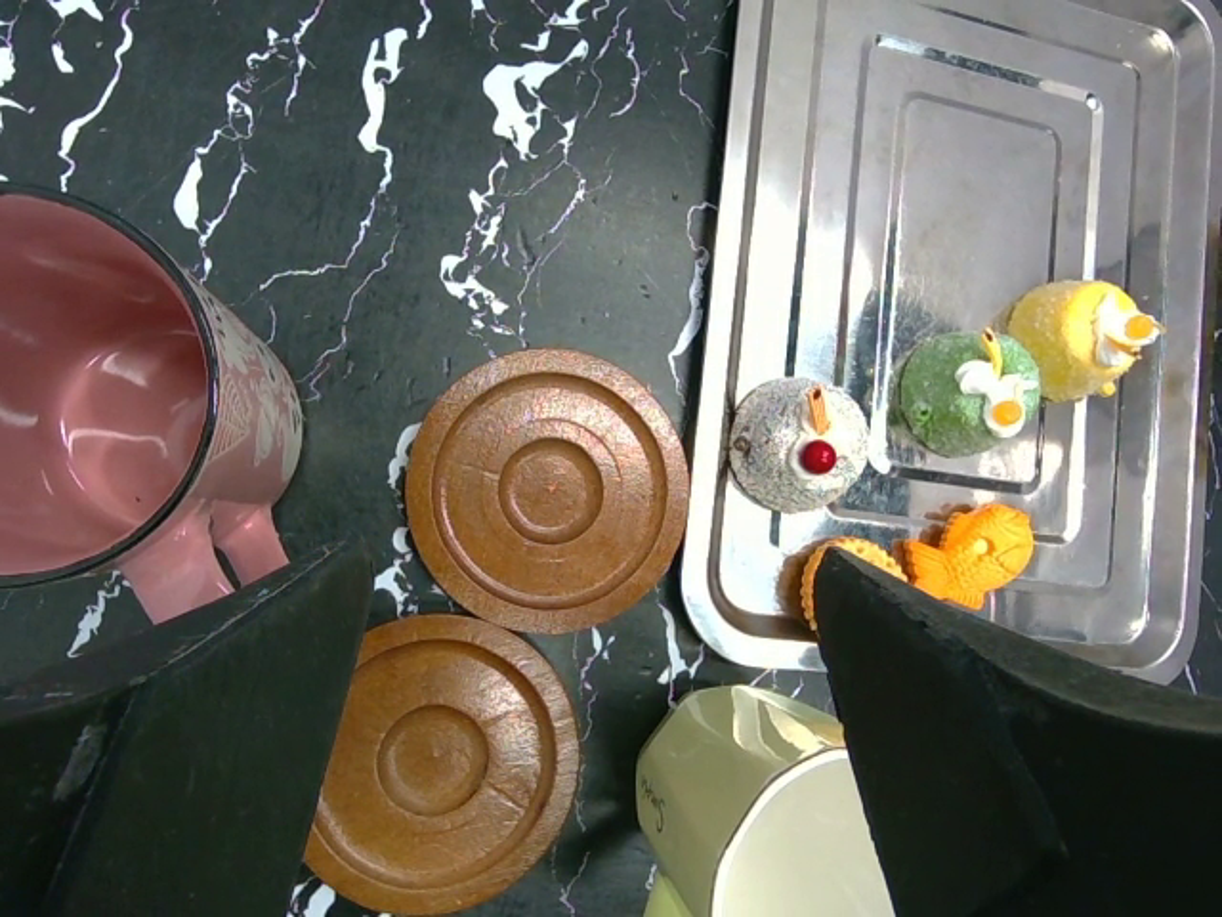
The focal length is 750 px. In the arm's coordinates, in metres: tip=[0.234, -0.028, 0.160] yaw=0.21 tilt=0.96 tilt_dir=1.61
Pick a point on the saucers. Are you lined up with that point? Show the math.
Saucers: at (547, 490)
Going straight down, the gripper lands at: (509, 536)
Gap right in the picture ~ 0.014 m
Gap up in the picture ~ 0.017 m
Picture right, in the arm's axes = (cos(yaw), sin(yaw)) = (cos(0.21), sin(0.21)) = (0.978, 0.208)
Picture up, in the arm's axes = (-sin(yaw), cos(yaw)) = (-0.208, 0.978)
Move = gap right * picture right + gap up * picture up = 0.014 * (0.978, 0.208) + 0.017 * (-0.208, 0.978) = (0.010, 0.020) m
Target = tip + move = (0.234, -0.028) + (0.010, 0.020) = (0.244, -0.008) m
Distance to move = sqrt(0.010**2 + 0.020**2) = 0.022 m
Lined up (within 0.02 m)? 0.022 >= 0.02, so no
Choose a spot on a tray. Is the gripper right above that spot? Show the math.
Tray: at (955, 117)
Going straight down, the gripper lands at: (509, 536)
Gap right in the picture ~ 0.205 m
Gap up in the picture ~ 0.194 m
Picture right, in the arm's axes = (cos(yaw), sin(yaw)) = (cos(0.21), sin(0.21)) = (0.978, 0.208)
Picture up, in the arm's axes = (-sin(yaw), cos(yaw)) = (-0.208, 0.978)
Move = gap right * picture right + gap up * picture up = 0.205 * (0.978, 0.208) + 0.194 * (-0.208, 0.978) = (0.160, 0.232) m
Target = tip + move = (0.234, -0.028) + (0.160, 0.232) = (0.394, 0.204) m
Distance to move = sqrt(0.160**2 + 0.232**2) = 0.282 m
Lined up (within 0.02 m)? 0.282 >= 0.02, so no
